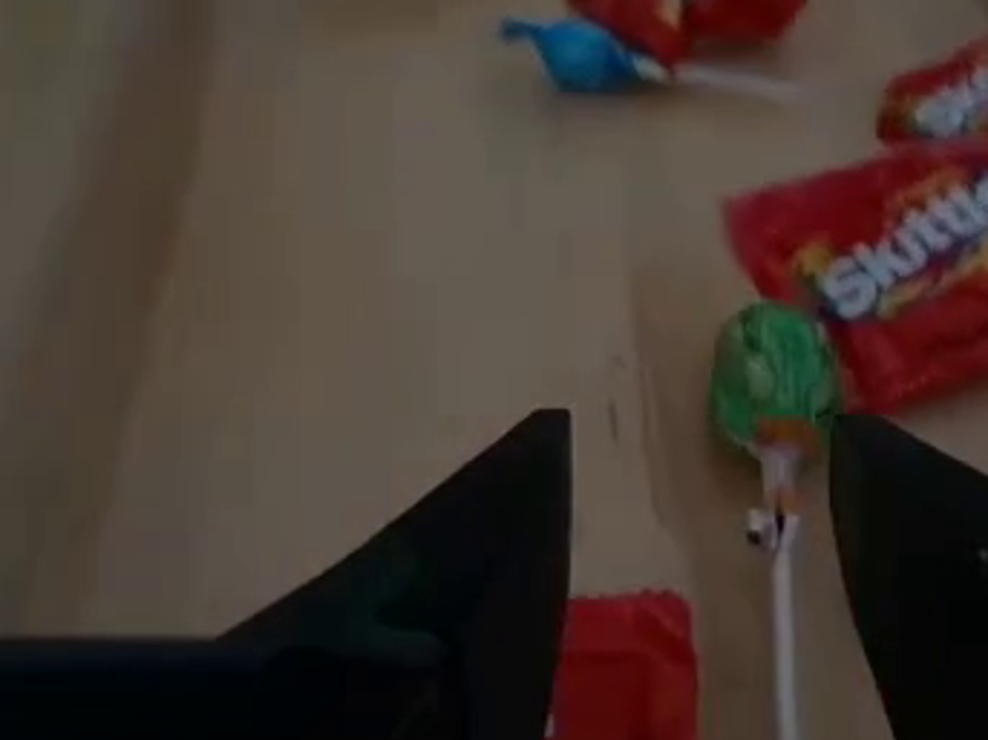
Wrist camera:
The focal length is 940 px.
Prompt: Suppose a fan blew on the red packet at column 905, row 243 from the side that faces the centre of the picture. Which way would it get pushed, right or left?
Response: right

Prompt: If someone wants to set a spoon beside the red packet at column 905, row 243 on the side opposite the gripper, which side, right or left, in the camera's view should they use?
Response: right

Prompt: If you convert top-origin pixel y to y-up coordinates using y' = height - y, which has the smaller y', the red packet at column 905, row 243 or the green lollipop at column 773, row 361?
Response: the green lollipop

